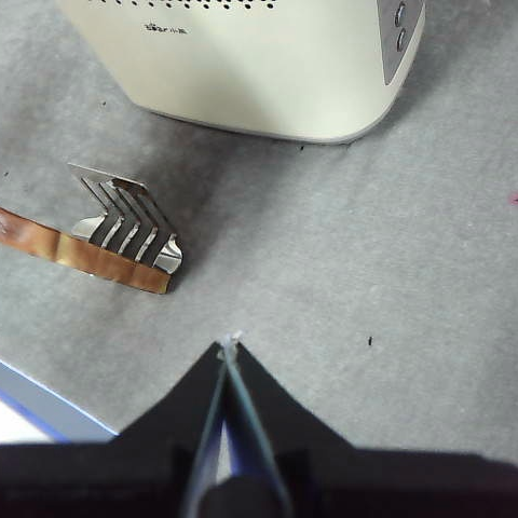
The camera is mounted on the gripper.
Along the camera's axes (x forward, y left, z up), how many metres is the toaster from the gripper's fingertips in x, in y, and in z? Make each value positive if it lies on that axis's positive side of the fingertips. (0.164, -0.044, 0.140)
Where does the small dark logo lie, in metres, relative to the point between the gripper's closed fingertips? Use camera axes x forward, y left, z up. (0.179, 0.052, 0.173)
